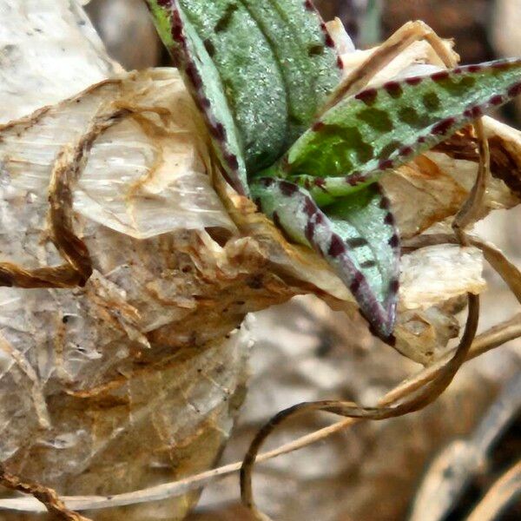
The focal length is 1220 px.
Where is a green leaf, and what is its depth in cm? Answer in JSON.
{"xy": [345, 241], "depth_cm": 12.5}
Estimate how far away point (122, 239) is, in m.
0.138
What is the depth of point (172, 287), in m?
0.139
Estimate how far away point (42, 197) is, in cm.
14.1
